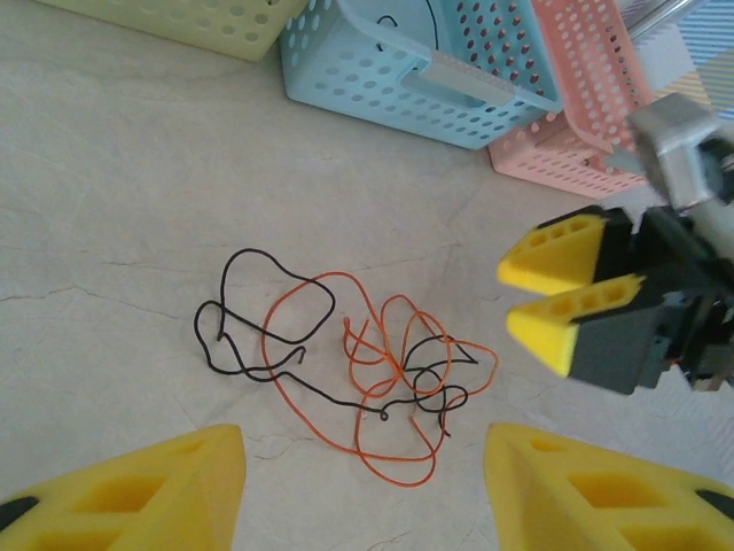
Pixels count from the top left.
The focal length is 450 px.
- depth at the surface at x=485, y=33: 416 mm
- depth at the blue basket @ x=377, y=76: 286 mm
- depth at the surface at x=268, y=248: 263 mm
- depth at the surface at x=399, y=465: 266 mm
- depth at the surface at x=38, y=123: 214 mm
